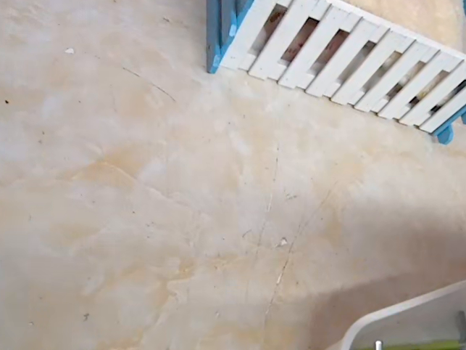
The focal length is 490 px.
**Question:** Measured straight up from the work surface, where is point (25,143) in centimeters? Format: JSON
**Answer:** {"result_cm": 0.0}

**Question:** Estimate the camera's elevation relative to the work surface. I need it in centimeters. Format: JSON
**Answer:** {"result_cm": 33.0}

